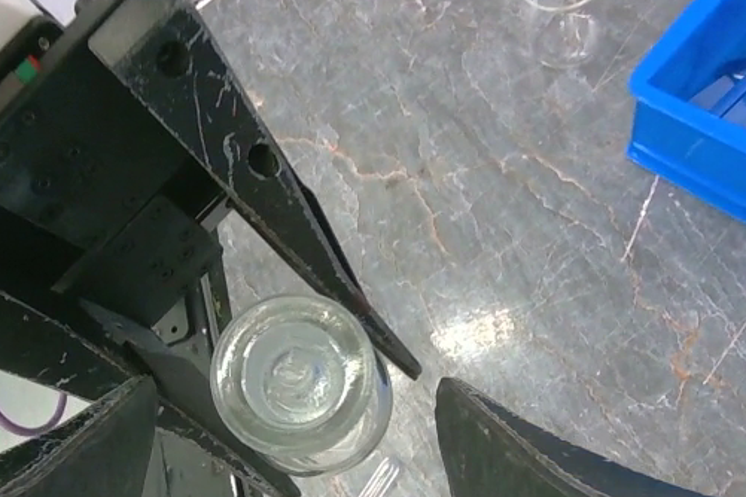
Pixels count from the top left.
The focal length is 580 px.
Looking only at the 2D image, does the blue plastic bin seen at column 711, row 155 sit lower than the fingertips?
No
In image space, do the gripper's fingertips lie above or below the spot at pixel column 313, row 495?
Above
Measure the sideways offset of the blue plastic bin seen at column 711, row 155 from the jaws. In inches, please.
Right 9.2 in
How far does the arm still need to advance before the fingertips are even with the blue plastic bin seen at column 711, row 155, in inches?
7.7 in
